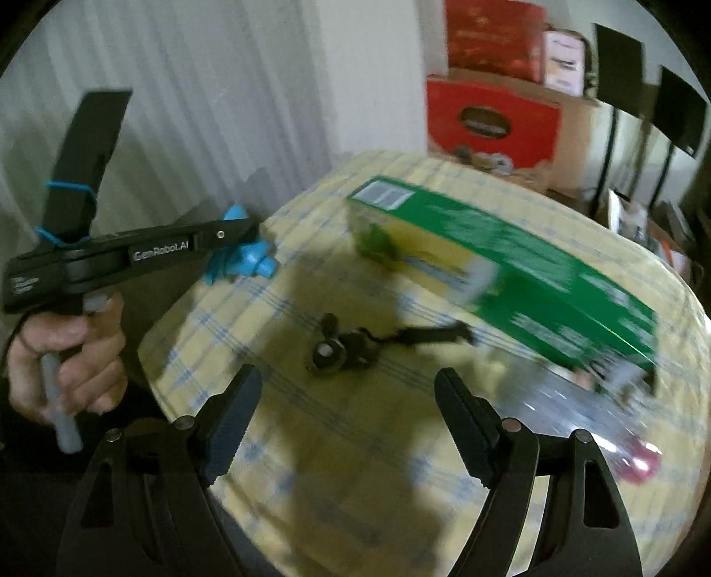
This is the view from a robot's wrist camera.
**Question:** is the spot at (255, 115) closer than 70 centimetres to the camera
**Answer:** Yes

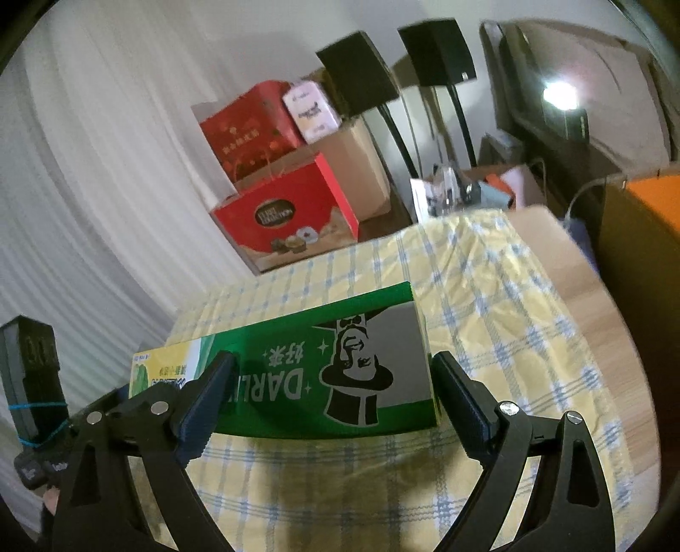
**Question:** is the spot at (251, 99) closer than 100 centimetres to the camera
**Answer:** Yes

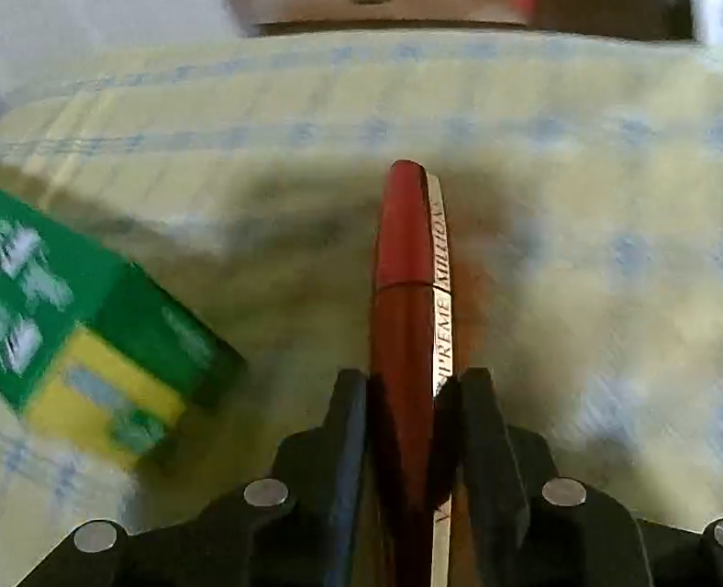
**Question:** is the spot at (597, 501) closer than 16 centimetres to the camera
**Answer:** Yes

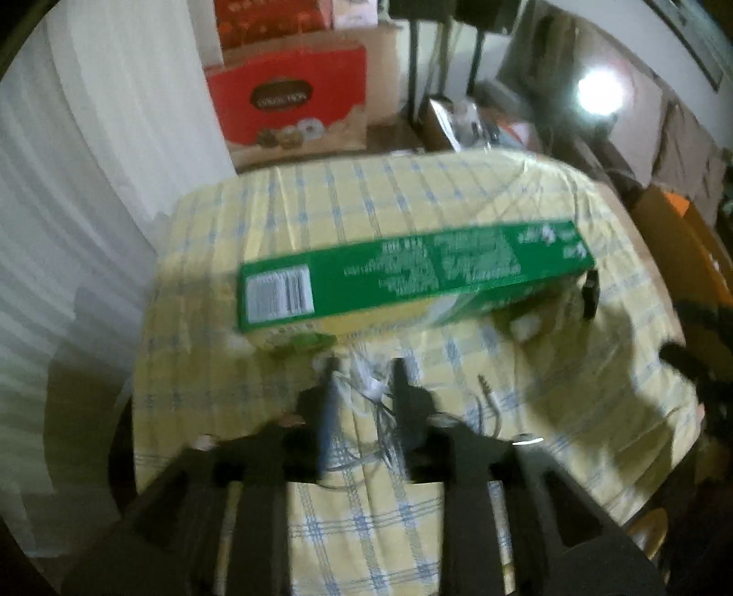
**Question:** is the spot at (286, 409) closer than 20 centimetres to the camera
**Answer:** Yes

